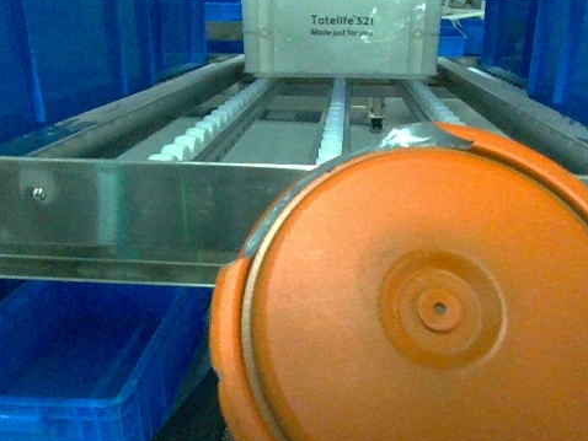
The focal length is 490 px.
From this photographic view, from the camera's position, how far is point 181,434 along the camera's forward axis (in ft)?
0.24

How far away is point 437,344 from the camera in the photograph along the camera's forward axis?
0.234 feet

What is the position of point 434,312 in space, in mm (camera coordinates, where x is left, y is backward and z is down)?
(-21, -72, 14)

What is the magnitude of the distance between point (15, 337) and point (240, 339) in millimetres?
1017

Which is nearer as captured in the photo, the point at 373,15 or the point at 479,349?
the point at 479,349

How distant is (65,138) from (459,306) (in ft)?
1.37

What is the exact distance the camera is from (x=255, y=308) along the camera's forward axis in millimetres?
71

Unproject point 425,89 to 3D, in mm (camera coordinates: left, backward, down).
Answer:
(-228, -844, -229)

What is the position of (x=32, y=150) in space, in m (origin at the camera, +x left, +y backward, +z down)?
(0.200, -0.389, -0.054)

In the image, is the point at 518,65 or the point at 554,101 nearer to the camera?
the point at 554,101

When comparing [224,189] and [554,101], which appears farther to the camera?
[554,101]

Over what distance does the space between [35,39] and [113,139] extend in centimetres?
11.2

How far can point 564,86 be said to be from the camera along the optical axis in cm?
60.3

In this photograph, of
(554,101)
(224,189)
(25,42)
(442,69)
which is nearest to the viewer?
(224,189)

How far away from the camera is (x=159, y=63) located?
0.92 meters

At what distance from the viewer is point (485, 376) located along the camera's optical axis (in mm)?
71

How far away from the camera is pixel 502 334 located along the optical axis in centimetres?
7.2

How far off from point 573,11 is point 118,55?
574 millimetres

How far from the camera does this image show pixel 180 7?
38.87 inches

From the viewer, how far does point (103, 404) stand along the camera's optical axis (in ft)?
2.24

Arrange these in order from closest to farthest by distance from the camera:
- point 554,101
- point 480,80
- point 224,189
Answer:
point 224,189
point 554,101
point 480,80

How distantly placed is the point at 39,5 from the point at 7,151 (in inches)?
7.01
